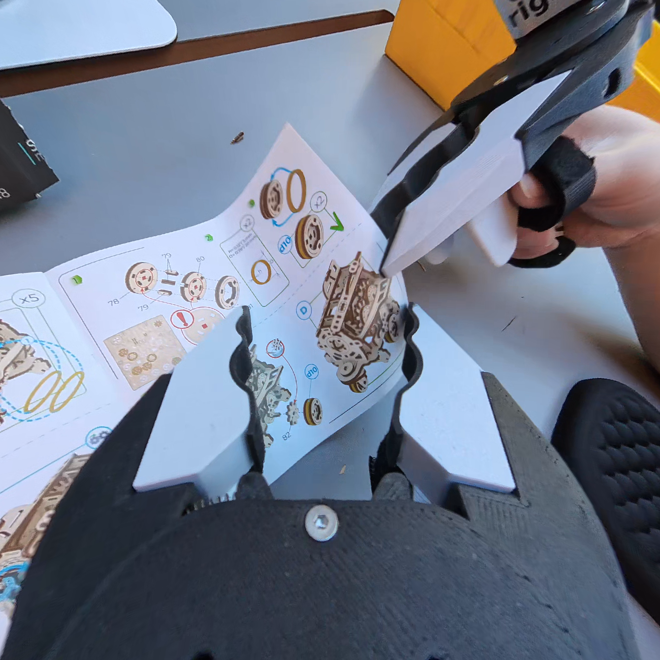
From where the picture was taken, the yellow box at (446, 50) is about 10 inches away.
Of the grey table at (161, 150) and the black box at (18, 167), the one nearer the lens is the black box.
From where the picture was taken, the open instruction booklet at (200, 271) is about 6 inches away.
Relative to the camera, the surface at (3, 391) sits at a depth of 4 inches.
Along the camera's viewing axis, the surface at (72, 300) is 5 inches out.
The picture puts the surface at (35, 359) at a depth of 5 inches.
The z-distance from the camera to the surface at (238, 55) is 9 inches.
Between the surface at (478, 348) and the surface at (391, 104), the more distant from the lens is the surface at (391, 104).
